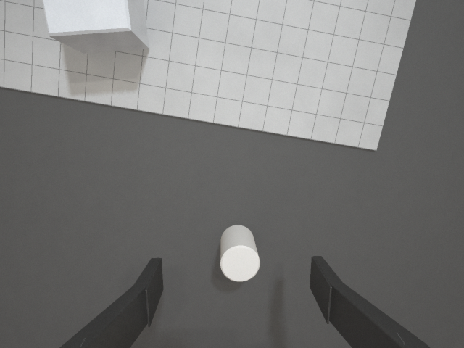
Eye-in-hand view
How far ahead of the fingertips is the cylinder, measured along the gripper's pointing direction in cm?

~1.7cm

Does the surface at (357,56) lie left or right of the jaws?

right

To center the gripper on the surface at (433,123), go left or right?

right

distance from fingertips to the surface at (457,191) in cm?

~19.2cm

I need the approach-axis distance from the fingertips to the surface at (433,123). (in cm)

~6.0cm

Left/right offset of the cylinder with respect to the end effector in cm?

right 0.2cm

Using the camera on my hand, how far up or down is the cylinder from where I point in cm?

up 0.3cm

in my own camera frame should I move up or down so I'm pointing straight at the surface at (433,123)

up

